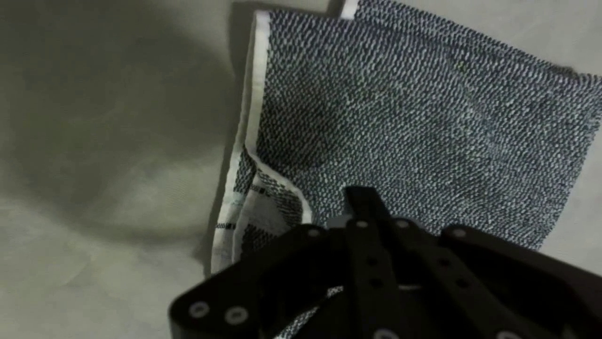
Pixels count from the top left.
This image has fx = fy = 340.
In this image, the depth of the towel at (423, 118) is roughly 23.0 cm.
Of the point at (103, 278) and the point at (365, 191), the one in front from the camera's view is the point at (365, 191).
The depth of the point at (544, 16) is 22.8 cm.
